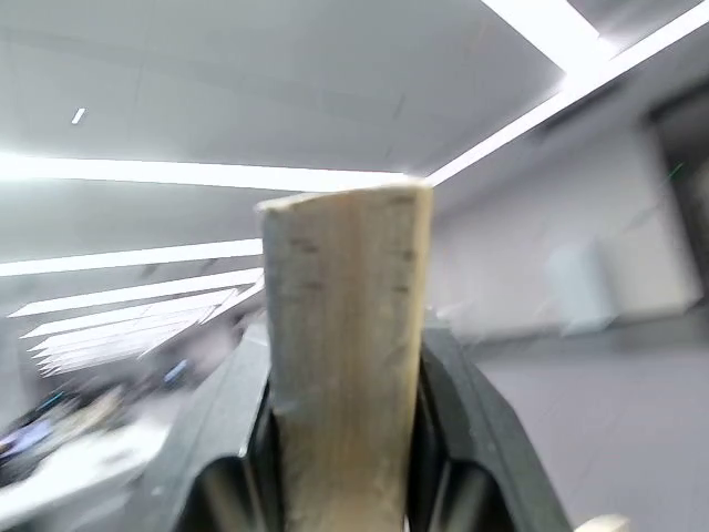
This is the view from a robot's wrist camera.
**Question:** what depth is point (x=440, y=375) at
A. 3 centimeters
B. 2 centimeters
C. 6 centimeters
D. 12 centimeters
**Answer:** C. 6 centimeters

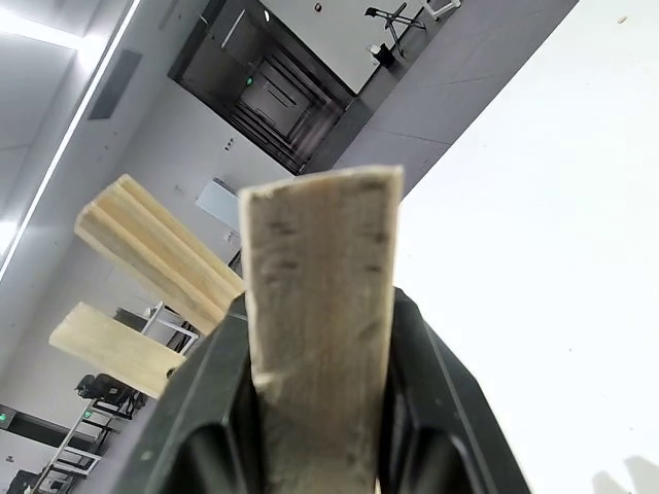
**Question:** what depth is point (x=633, y=16) at
A. 70 centimeters
B. 43 centimeters
C. 26 centimeters
D. 114 centimeters
**Answer:** C. 26 centimeters

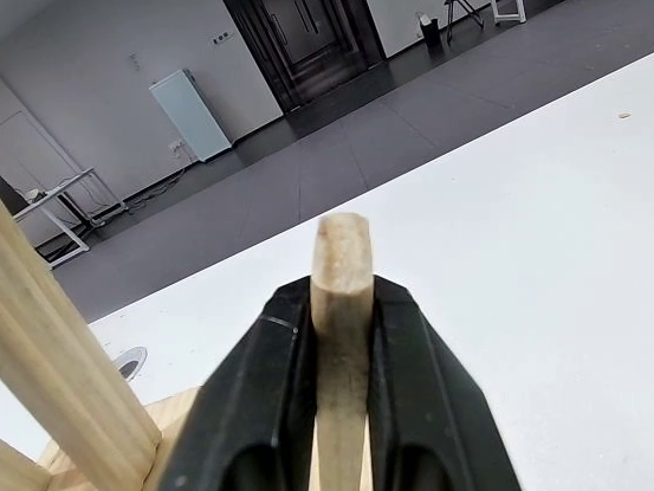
**Question:** what depth is point (x=502, y=262) at
A. 23 centimeters
B. 44 centimeters
**Answer:** A. 23 centimeters

